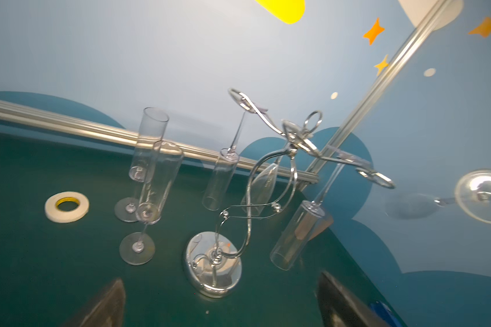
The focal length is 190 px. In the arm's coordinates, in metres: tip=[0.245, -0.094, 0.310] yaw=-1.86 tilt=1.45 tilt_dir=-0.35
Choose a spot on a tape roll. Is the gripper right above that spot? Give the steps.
Tape roll: at (60, 216)
Where the gripper would land: below the picture
Error right in the picture ≈ -0.201 m
Error up in the picture ≈ 0.225 m
Picture right, in the arm's axes = (cos(yaw), sin(yaw)) = (cos(-1.86), sin(-1.86)) = (-0.285, -0.958)
Picture up, in the arm's axes = (-sin(yaw), cos(yaw)) = (0.958, -0.285)
Move = error right · picture right + error up · picture up = -0.201 · (-0.285, -0.958) + 0.225 · (0.958, -0.285) = (0.273, 0.128) m
Target = tip + move = (0.245, -0.094) + (0.273, 0.128) = (0.518, 0.034) m
Distance to move = √(0.273² + 0.128²) = 0.302 m
Lined up (within 0.02 m)? 0.302 ≥ 0.02, so no
